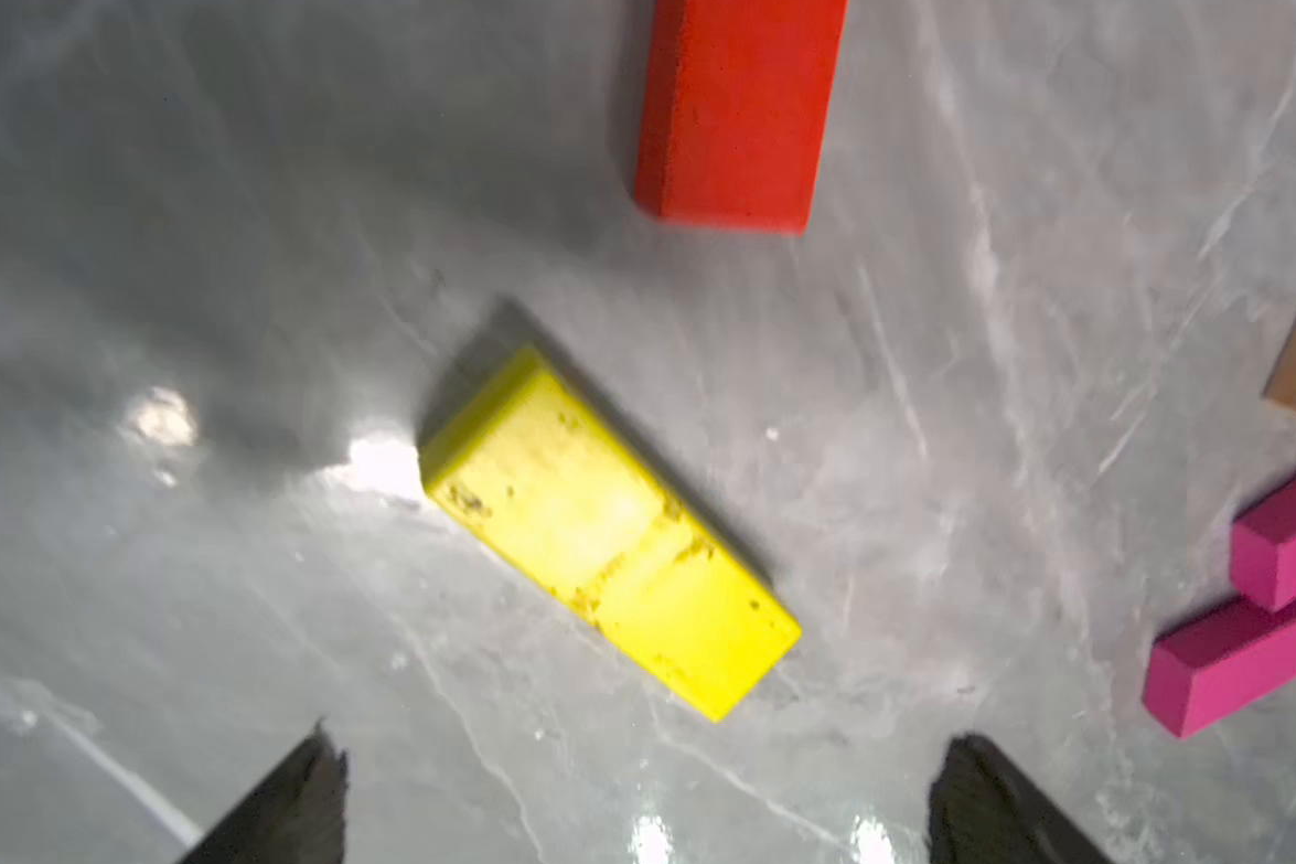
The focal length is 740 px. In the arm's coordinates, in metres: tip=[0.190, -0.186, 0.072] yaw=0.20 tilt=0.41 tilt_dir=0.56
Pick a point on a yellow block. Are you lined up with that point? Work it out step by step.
Yellow block: pixel (527, 470)
Going straight down, the gripper lands at: (560, 561)
Gap right in the image: about -0.005 m
Gap up in the image: about 0.019 m
Image right, in the arm's axes = (cos(yaw), sin(yaw)) = (cos(0.20), sin(0.20)) = (0.980, 0.199)
Image up, in the arm's axes = (-sin(yaw), cos(yaw)) = (-0.199, 0.980)
Move = gap right * image right + gap up * image up = -0.005 * (0.980, 0.199) + 0.019 * (-0.199, 0.980) = (-0.009, 0.018) m
Goal = tip + move = (0.190, -0.186) + (-0.009, 0.018) = (0.181, -0.168) m
Distance to move = sqrt((-0.009)^2 + 0.018^2) = 0.02012 m
Lined up (within 0.02 m)? 0.02012 >= 0.02, so no
